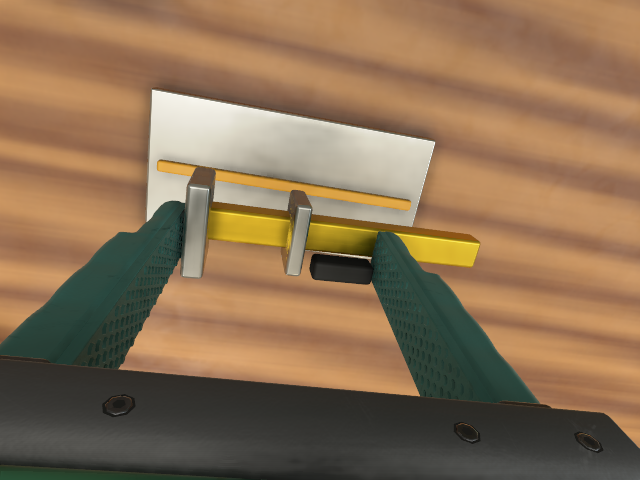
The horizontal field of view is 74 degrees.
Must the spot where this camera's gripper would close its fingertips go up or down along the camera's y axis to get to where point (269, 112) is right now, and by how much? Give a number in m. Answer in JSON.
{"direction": "up", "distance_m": 0.087}

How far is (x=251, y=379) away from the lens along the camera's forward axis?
15.02 inches

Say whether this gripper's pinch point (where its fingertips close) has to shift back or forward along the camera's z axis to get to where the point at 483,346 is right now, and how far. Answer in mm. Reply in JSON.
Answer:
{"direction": "back", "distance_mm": 84}

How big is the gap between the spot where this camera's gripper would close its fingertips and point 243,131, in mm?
117

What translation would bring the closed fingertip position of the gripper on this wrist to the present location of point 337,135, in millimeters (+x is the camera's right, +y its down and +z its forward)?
(31, -73, 89)

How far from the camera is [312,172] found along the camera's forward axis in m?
0.305

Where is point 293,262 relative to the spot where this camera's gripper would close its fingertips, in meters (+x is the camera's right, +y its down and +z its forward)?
(0.006, 0.011, -0.010)

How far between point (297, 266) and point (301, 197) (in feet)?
0.107

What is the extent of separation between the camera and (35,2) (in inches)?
10.38

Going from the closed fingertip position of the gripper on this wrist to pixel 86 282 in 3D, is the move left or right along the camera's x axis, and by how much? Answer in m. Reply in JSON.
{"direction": "left", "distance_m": 0.046}

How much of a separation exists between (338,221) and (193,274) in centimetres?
7.3

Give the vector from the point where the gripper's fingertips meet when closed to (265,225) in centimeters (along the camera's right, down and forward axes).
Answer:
(-0.7, -0.7, -0.8)

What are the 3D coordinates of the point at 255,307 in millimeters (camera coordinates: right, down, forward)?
(-54, 57, 355)

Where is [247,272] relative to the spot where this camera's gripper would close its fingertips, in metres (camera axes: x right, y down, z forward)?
(-0.041, 0.026, 0.135)

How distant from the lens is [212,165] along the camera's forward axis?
0.297 metres

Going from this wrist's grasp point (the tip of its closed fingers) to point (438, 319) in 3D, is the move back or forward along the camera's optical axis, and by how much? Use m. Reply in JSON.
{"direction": "back", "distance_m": 0.073}

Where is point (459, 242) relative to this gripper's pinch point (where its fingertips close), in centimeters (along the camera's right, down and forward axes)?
(9.1, 0.1, 1.3)

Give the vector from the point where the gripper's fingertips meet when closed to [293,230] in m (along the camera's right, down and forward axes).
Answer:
(0.006, -0.004, -0.015)

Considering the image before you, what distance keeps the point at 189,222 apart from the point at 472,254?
0.145 m

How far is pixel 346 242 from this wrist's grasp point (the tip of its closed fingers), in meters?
0.032
